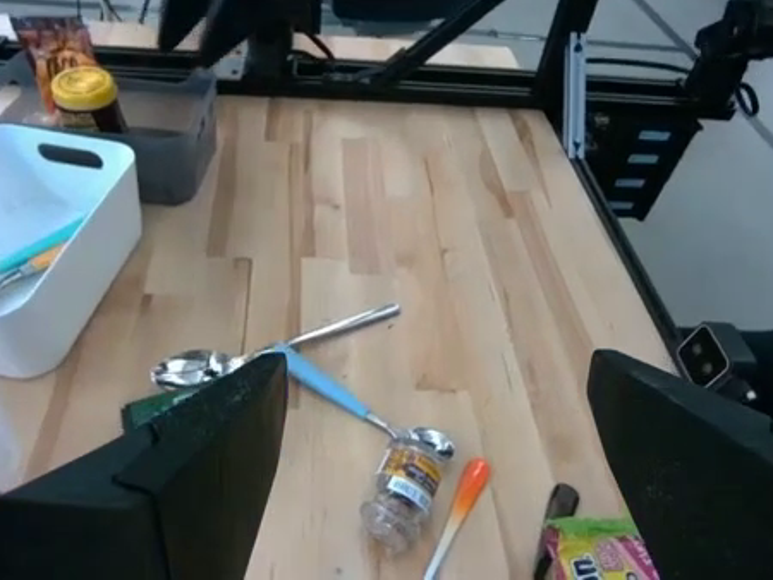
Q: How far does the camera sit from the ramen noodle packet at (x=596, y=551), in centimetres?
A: approximately 31.2 centimetres
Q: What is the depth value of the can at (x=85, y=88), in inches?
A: approximately 18.3 inches
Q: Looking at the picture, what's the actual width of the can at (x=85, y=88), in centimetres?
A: approximately 4.6 centimetres
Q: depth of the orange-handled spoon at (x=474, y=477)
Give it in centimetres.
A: approximately 38.0 centimetres
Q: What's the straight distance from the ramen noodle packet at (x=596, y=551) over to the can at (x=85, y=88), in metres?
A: approximately 0.512 metres
